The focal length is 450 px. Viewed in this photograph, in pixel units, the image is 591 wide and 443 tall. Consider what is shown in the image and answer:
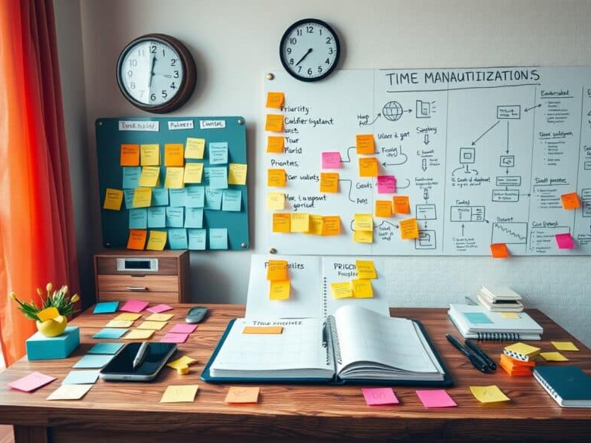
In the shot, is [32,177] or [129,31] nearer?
[32,177]

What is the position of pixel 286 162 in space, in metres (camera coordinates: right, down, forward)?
(-0.04, -0.29, 2.26)

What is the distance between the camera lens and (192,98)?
2.26 m

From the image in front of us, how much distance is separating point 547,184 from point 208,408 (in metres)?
1.88

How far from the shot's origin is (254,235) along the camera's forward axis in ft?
7.65

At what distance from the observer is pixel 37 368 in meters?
1.38

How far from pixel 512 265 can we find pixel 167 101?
187 centimetres

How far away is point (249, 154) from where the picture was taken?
2.28m

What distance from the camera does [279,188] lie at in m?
2.27

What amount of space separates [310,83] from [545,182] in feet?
4.08

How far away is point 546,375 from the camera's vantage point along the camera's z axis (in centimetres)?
124

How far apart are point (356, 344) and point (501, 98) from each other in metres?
1.48

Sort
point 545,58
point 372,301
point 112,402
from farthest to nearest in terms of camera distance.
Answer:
point 545,58 → point 372,301 → point 112,402

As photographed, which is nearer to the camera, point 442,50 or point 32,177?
point 32,177

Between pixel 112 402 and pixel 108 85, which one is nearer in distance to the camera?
pixel 112 402

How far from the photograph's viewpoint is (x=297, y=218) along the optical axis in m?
2.27

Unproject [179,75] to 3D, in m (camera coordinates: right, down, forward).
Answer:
(-0.54, -0.69, 2.16)

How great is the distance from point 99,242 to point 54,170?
59 cm

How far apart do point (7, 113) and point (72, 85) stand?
2.00 ft

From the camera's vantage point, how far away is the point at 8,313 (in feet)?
5.67

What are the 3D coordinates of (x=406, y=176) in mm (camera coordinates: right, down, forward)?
(551, -221, 2218)

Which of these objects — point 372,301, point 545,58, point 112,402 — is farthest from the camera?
point 545,58

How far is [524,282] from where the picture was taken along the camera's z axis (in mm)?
2244
